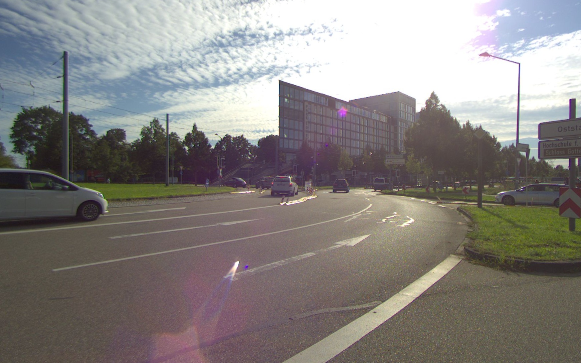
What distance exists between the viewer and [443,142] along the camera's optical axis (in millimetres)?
46473

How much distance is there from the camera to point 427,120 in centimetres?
4919

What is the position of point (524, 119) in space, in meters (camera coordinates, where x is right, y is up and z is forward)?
(6.48, 1.64, 8.86)

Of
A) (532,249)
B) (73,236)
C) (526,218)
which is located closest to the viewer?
(532,249)

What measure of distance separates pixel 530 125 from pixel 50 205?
44.2 ft

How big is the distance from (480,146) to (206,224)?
67.0m

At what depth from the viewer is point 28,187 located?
9004 millimetres

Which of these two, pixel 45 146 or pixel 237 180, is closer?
pixel 237 180

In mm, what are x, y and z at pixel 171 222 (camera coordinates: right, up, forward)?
(-3416, -1125, 9586)

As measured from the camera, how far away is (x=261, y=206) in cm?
1445

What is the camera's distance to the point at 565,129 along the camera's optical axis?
844 centimetres

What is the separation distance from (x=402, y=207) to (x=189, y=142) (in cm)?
5854

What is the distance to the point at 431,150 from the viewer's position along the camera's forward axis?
1997 inches

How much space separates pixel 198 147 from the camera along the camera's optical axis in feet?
225

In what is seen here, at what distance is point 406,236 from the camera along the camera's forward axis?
26.5 feet

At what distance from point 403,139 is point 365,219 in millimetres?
42045

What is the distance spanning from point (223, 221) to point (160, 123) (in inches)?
2581

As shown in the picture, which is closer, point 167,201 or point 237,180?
point 167,201

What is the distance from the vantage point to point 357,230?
871 centimetres

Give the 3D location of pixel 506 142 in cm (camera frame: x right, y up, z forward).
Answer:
(630, 110, 935)

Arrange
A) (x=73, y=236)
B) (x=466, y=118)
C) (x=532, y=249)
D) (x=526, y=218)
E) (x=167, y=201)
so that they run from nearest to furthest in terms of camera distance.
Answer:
1. (x=532, y=249)
2. (x=73, y=236)
3. (x=526, y=218)
4. (x=167, y=201)
5. (x=466, y=118)

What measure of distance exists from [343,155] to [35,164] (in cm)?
6883

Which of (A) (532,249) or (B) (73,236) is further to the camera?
(B) (73,236)
